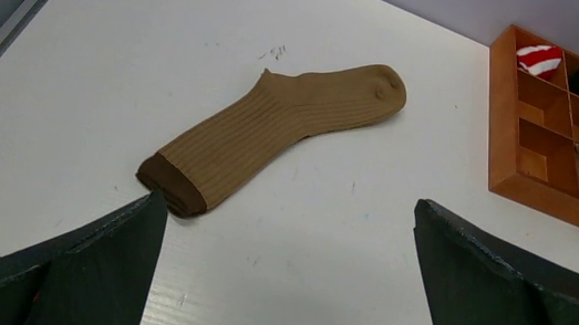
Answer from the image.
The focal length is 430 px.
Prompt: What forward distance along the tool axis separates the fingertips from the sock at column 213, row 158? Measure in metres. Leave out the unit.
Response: 0.181

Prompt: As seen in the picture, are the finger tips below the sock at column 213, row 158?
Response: yes

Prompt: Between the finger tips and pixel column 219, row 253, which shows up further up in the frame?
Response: the finger tips

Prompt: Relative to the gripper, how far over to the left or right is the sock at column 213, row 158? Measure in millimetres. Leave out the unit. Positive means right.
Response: -86

